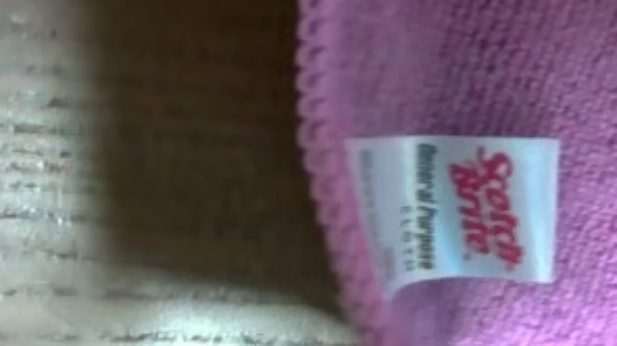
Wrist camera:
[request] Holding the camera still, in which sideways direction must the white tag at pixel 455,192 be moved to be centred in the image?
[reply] left
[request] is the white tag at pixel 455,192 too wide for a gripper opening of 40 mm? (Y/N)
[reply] N
